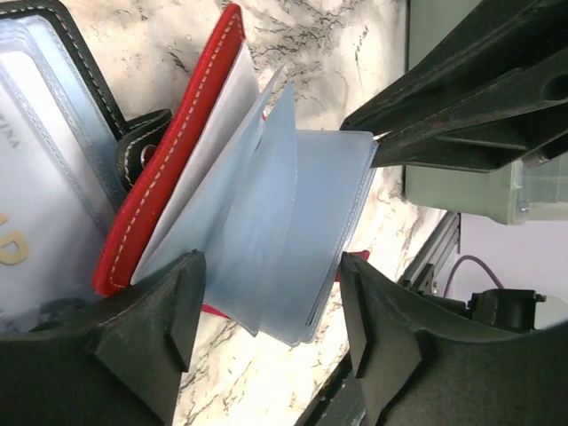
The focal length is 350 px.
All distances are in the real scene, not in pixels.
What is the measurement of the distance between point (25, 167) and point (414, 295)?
0.122m

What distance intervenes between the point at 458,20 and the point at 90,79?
1.152 feet

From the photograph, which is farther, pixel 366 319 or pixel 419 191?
pixel 419 191

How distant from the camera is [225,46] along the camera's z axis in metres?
0.118

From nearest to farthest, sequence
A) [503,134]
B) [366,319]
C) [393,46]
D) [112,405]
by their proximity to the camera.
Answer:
1. [112,405]
2. [366,319]
3. [503,134]
4. [393,46]

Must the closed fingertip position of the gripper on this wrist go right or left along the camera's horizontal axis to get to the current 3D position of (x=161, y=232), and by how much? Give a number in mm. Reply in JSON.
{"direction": "left", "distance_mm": 35}

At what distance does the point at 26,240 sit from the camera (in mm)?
107

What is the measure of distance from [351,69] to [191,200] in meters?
0.208

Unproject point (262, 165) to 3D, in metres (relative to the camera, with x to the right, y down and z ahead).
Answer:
(-0.010, -0.021, 0.143)

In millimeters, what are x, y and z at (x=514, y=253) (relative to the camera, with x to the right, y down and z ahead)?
(437, 69, 662)

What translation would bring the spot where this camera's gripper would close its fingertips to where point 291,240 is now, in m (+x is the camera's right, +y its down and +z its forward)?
(0.009, -0.009, -0.001)

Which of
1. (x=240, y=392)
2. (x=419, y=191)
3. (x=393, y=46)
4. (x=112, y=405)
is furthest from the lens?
(x=419, y=191)

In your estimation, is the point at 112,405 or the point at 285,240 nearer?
the point at 112,405

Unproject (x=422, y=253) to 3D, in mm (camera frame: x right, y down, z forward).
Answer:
(202, 54, 519)

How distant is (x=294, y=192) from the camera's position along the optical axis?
0.490 feet

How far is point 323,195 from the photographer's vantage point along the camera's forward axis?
0.488ft

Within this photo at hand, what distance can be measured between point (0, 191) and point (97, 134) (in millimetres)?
34

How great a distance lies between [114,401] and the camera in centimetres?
7.4

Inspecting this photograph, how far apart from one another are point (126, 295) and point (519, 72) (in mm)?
153

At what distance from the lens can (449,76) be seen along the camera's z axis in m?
0.144

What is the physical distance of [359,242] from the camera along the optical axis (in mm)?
320

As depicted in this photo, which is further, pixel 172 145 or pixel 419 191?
pixel 419 191

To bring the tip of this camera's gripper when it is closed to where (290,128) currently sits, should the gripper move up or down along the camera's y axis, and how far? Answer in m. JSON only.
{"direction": "up", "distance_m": 0.056}

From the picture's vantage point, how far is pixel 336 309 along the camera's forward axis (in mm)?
293

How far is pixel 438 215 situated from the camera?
58.4cm

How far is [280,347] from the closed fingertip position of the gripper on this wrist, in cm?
10.3
